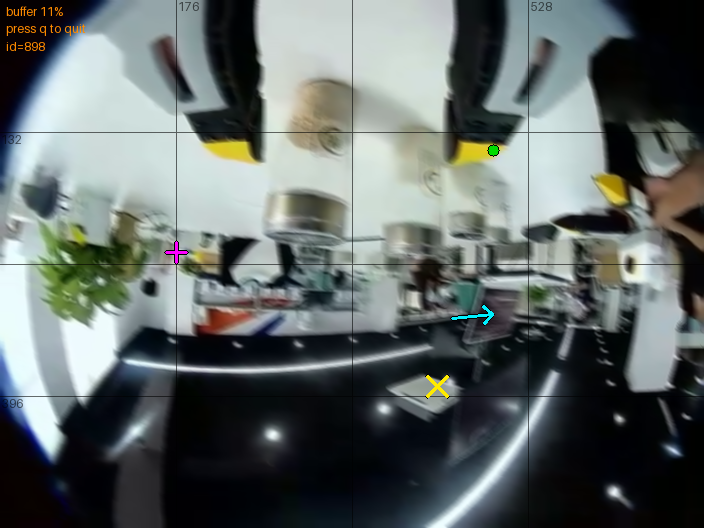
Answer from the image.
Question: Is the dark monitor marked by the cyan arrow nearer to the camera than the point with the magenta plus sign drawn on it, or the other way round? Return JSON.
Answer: {"estimate": "dark monitor marked by the cyan arrow"}

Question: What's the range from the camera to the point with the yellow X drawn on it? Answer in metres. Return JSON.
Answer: {"estimate_m": 3.05}

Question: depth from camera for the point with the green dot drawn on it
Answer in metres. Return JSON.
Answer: {"estimate_m": 0.08}

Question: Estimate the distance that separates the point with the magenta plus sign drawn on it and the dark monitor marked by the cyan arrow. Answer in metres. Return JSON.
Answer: {"estimate_m": 3.14}

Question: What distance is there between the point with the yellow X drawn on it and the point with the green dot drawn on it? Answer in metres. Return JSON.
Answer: {"estimate_m": 3.74}

